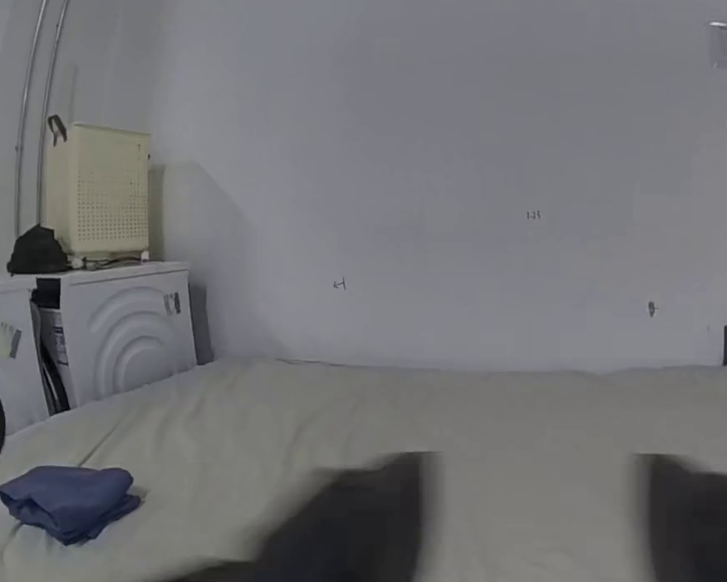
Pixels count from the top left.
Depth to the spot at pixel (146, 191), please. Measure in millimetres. 1820 mm
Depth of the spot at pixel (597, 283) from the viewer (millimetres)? 1208 mm
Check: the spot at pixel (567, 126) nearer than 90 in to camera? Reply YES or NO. YES
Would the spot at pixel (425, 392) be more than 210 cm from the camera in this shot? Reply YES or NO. NO
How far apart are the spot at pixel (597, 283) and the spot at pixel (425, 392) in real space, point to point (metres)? 0.57 m
